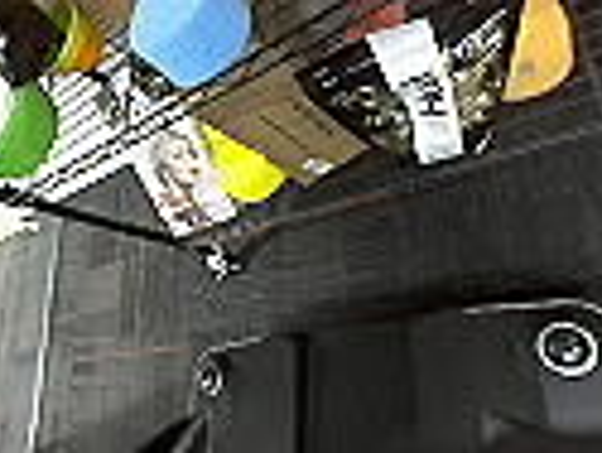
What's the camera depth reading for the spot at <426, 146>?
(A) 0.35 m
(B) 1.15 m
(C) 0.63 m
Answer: C
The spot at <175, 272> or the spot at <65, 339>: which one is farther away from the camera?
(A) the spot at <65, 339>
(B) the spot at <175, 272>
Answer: A
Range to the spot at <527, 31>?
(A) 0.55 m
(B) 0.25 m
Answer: A
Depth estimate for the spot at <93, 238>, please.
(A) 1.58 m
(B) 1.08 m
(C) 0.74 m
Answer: A
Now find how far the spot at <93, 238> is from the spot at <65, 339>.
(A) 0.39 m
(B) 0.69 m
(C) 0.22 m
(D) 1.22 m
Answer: A
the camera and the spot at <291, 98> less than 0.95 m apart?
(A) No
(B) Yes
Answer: B
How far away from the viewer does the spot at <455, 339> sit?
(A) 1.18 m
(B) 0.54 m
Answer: B
